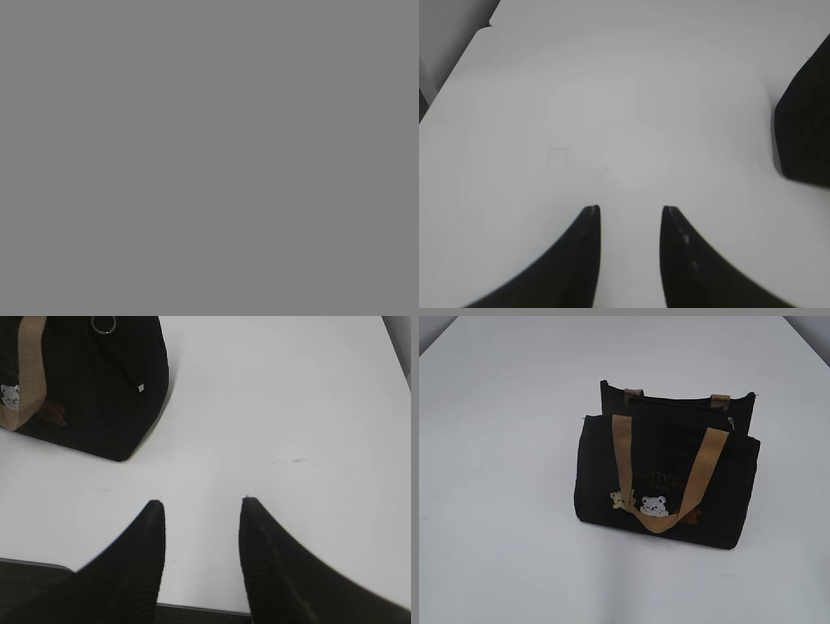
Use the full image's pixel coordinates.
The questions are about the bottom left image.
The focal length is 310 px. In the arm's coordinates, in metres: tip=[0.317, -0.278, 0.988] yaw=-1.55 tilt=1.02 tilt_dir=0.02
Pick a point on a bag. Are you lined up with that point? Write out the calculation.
Bag: pixel (97, 386)
Spot straight below the gripper: (201, 612)
Offset right in the image ≈ -0.103 m
Offset up in the image ≈ 0.192 m
Image right, in the arm's axes = (cos(yaw), sin(yaw)) = (cos(-1.55), sin(-1.55)) = (0.021, -1.000)
Image up, in the arm's axes = (-sin(yaw), cos(yaw)) = (1.000, 0.021)
Move = offset right × image right + offset up × image up = -0.103 × (0.021, -1.000) + 0.192 × (1.000, 0.021) = (0.190, 0.107) m
Goal = tip + move = (0.317, -0.278) + (0.190, 0.107) = (0.507, -0.171) m
Distance to move = √(0.190² + 0.107²) = 0.218 m
Lined up (within 0.02 m)? 0.218 ≥ 0.02, so no
